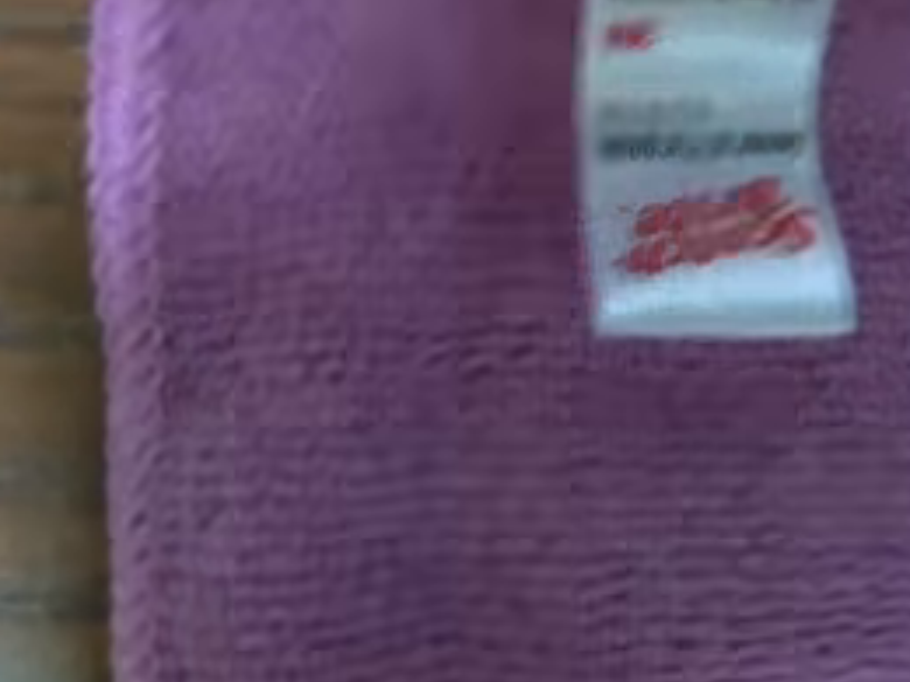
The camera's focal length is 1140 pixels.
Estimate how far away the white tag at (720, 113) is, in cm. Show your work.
True size ≈ 2.1 cm
Opposite edges: (578, 111), (816, 115)
Size in pixels = √((816 - 578)² + (115 - 111)²) = 238 px
Depth = focal length · true size / size in pixels = 1140 · 2.1 / 238 = 10.1 cm
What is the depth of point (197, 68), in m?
0.092
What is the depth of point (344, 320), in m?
0.095
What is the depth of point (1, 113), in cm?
9.1
